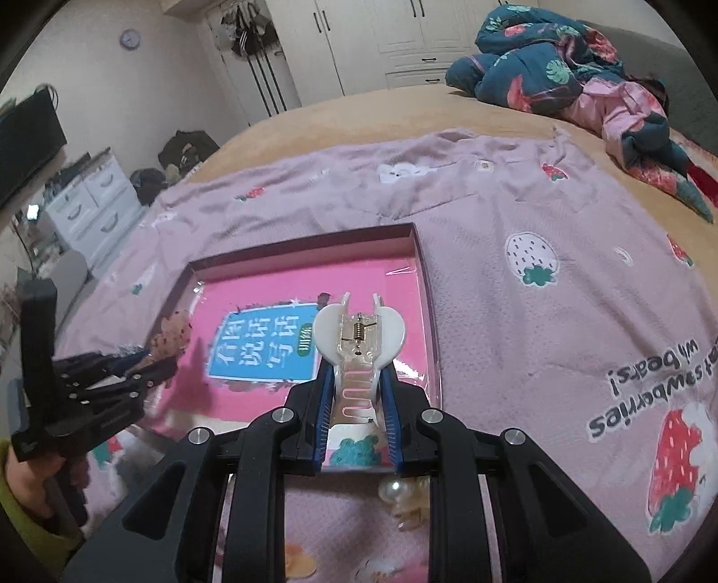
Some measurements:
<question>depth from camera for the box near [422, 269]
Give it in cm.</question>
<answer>Approx. 23.8 cm.</answer>
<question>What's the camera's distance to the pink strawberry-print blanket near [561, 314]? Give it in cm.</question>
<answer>Approx. 19.2 cm.</answer>
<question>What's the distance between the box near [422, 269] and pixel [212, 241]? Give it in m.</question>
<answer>Approx. 0.333 m.</answer>
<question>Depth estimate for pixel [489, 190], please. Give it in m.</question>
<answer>Approx. 0.332 m.</answer>
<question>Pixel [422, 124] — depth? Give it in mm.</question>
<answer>Approx. 624 mm.</answer>
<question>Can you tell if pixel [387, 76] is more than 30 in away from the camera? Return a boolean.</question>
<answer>True</answer>
